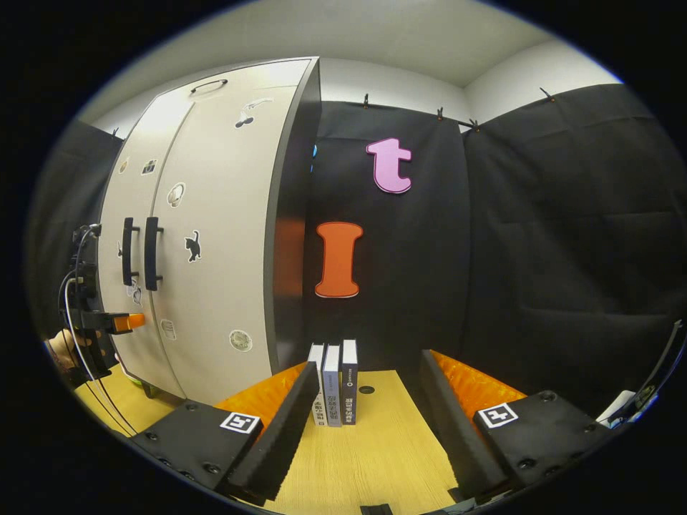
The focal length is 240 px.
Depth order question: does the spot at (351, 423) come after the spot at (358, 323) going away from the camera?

no

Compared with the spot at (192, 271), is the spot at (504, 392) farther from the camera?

no

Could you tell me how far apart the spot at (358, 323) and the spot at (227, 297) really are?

0.621 metres

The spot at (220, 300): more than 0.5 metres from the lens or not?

no

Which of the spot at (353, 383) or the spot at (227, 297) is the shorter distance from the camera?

the spot at (227, 297)

